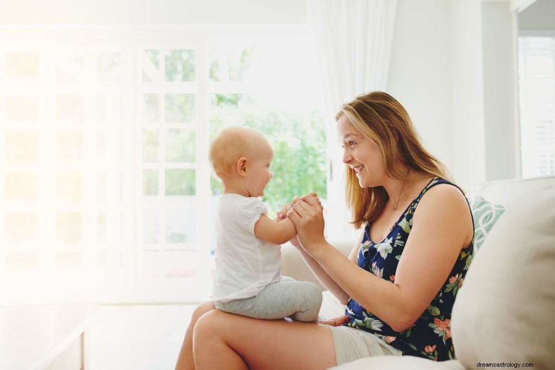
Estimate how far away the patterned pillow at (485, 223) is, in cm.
155.3
